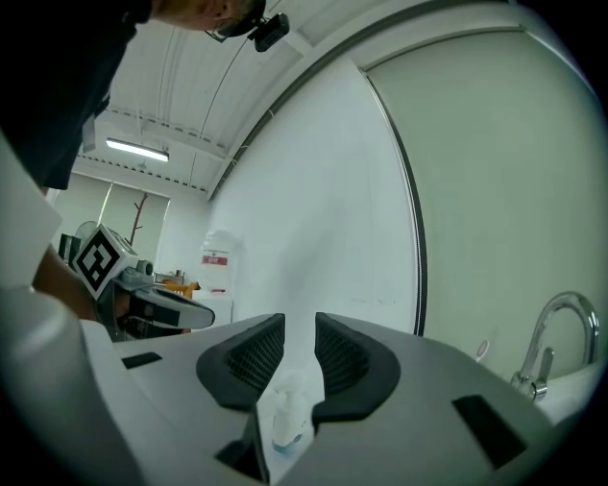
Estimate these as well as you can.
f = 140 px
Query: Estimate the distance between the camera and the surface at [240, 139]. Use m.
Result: It's roughly 1.562 m from the lens.
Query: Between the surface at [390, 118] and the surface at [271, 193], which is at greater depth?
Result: The surface at [271, 193] is the farther one.
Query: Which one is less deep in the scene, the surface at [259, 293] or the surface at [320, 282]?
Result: The surface at [320, 282].
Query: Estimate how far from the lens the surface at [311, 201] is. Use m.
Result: Around 0.562 m.
